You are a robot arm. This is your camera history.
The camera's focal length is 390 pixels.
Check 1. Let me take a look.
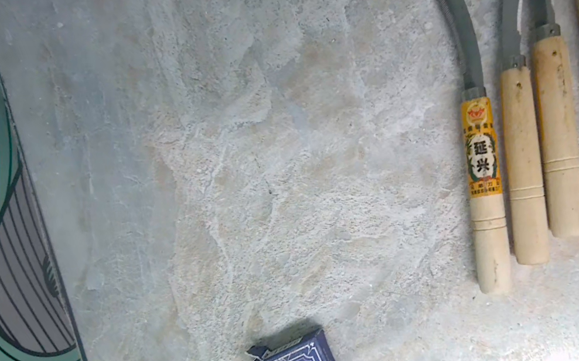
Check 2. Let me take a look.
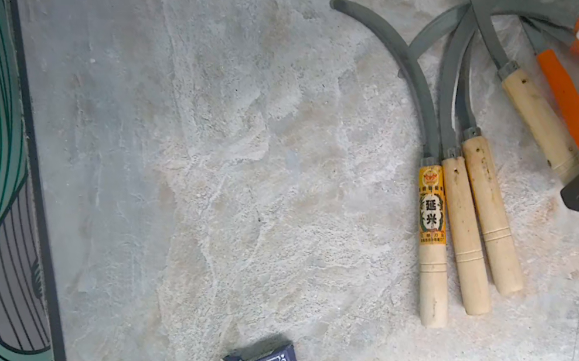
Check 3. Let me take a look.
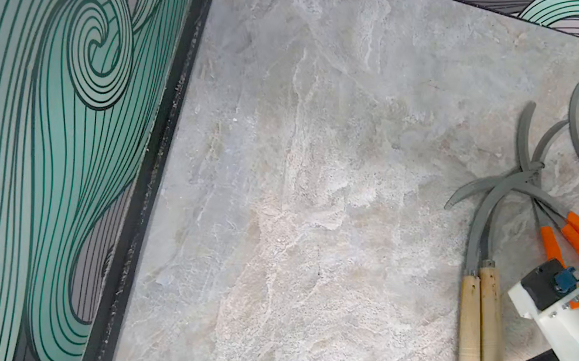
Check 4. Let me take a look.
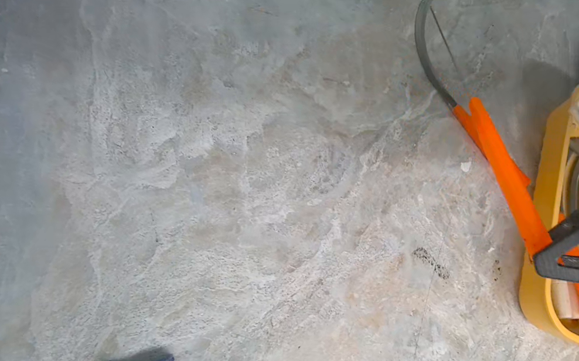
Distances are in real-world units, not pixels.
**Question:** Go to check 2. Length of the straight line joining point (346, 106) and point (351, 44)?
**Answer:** A string stretched from point (346, 106) to point (351, 44) would measure 0.053 metres.

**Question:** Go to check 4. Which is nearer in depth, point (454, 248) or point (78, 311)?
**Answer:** Looking at point (454, 248) and point (78, 311), the camera sits closer to point (78, 311).

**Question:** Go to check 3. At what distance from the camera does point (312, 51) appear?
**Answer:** The range from the camera to point (312, 51) is 0.532 metres.

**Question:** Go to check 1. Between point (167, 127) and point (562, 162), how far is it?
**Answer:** A straight line from point (562, 162) to point (167, 127) would be 0.290 metres long.

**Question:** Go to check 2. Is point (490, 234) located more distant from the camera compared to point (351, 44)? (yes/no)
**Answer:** no

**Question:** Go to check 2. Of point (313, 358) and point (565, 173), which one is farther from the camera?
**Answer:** Of point (565, 173) and point (313, 358), the one sitting further away is point (313, 358).

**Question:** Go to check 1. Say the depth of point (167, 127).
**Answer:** The picture puts point (167, 127) at a depth of 0.338 metres.

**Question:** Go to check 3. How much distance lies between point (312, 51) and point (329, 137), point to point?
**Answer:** Point (312, 51) and point (329, 137) are 0.113 metres apart.

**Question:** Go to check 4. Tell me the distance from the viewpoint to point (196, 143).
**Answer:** Point (196, 143) lies at roughly 0.457 metres from the camera.

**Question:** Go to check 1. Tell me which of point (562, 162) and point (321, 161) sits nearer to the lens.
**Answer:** Weighing point (562, 162) against point (321, 161) for camera distance, the nearer is point (562, 162).

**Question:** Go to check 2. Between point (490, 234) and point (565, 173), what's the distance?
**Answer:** The distance of point (490, 234) from point (565, 173) is about 0.075 metres.

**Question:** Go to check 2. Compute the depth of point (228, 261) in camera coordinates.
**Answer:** The camera depth at point (228, 261) is 0.364 metres.

